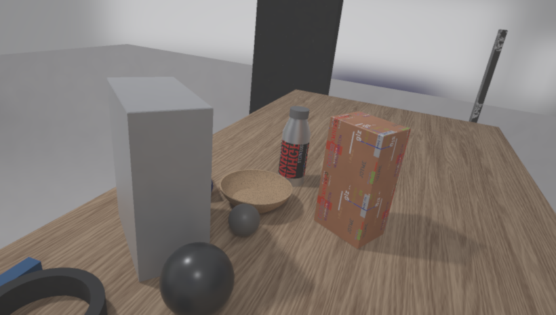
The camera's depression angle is 23 deg.
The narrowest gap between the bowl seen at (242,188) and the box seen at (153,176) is 5cm.
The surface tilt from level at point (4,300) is 90 deg.
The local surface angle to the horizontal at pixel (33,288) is 90 deg.
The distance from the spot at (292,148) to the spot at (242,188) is 10cm.
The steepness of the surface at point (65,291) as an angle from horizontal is 90 deg.
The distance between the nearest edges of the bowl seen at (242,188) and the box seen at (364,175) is 4cm.
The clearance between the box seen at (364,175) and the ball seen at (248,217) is 8cm.
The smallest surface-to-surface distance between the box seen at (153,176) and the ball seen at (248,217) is 4cm.
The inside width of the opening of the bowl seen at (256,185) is 10cm.
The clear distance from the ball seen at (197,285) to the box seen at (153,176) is 2cm.
